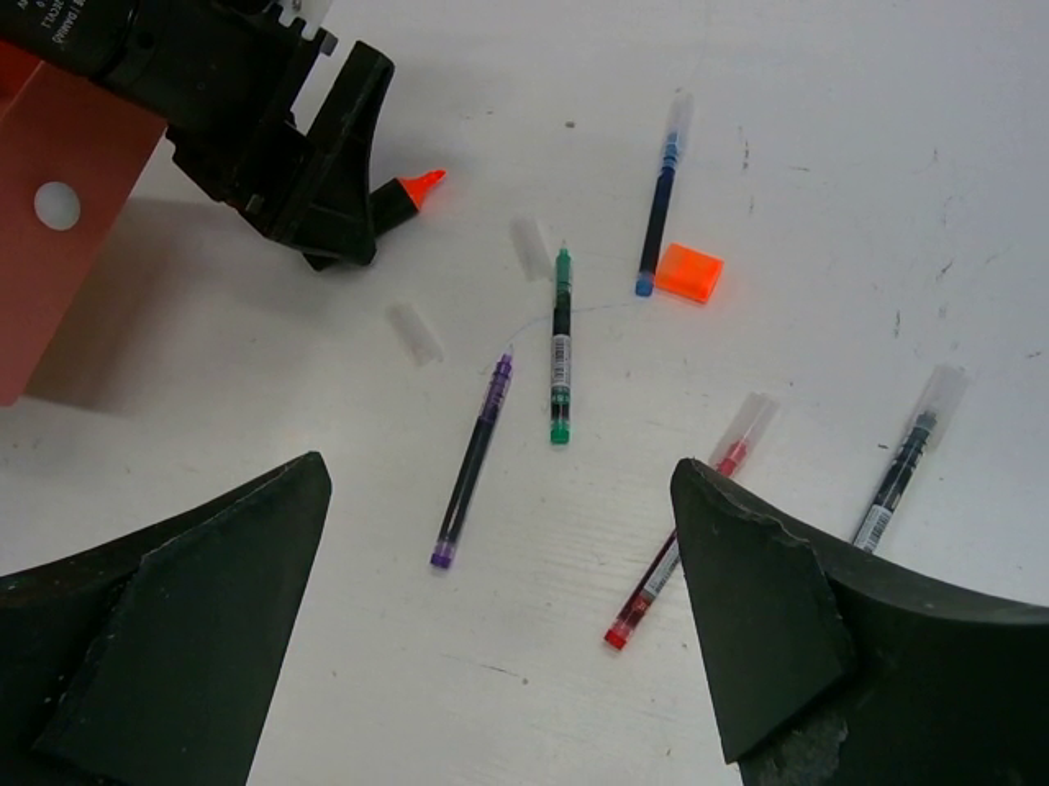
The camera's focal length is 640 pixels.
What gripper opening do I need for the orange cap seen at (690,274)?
About 3.2cm
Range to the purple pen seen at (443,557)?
About 30.6cm
